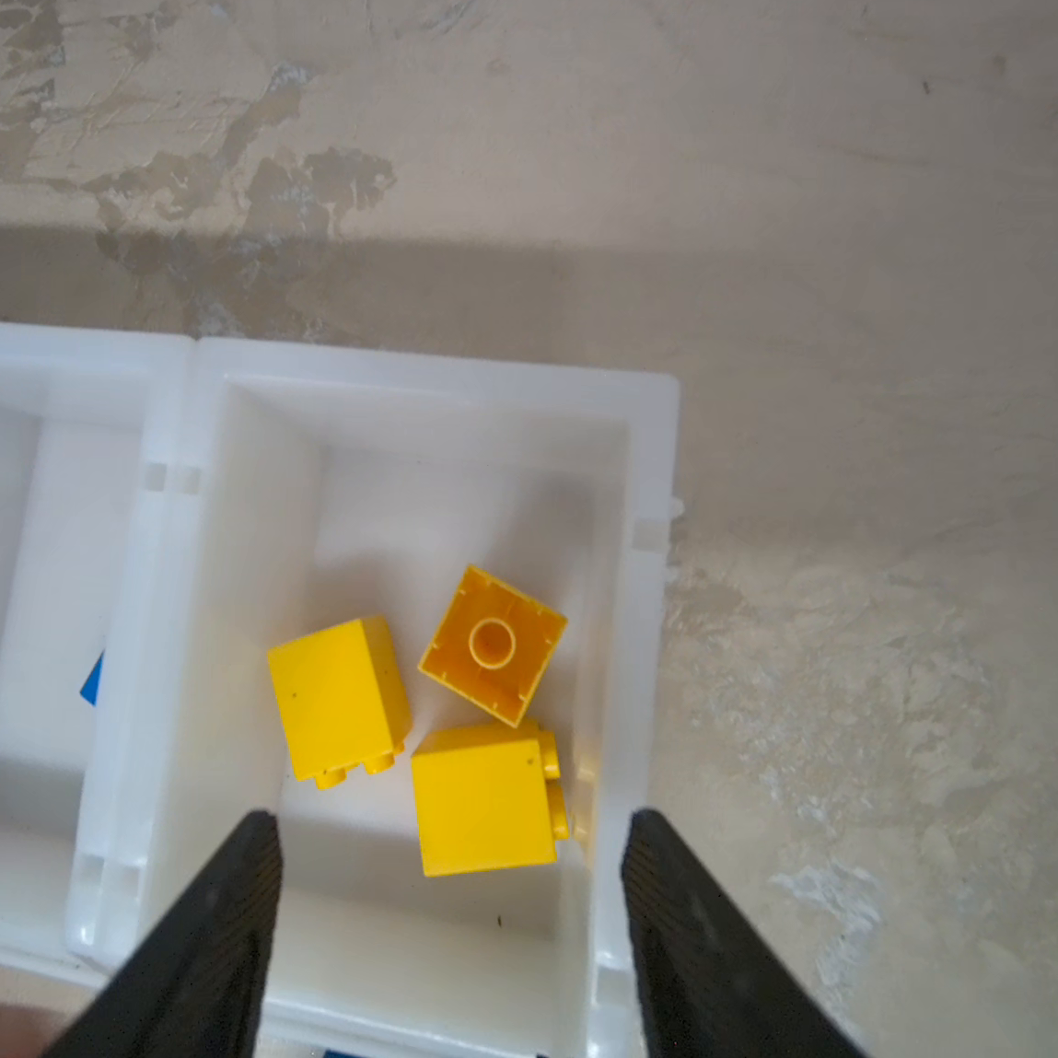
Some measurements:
the yellow brick seen at (496, 637) width, estimated ... 32 millimetres
sensor-to-yellow brick seen at (496, 637) distance ... 180 millimetres
depth at the yellow lego seen at (337, 680) ... 190 millimetres
estimated 3D distance, the yellow brick seen at (496, 637) to the yellow lego seen at (337, 680) ... 51 millimetres
